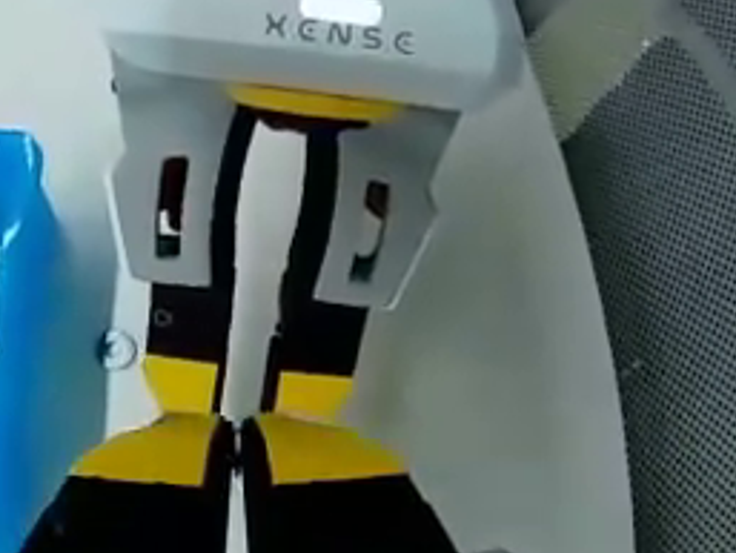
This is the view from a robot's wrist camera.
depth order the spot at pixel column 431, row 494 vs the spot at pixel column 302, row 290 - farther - the spot at pixel column 431, row 494
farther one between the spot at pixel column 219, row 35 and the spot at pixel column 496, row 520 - the spot at pixel column 496, row 520
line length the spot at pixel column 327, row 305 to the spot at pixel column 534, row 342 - 5.1 in
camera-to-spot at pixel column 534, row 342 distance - 10.2 in
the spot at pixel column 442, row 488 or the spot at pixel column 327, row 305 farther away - the spot at pixel column 442, row 488
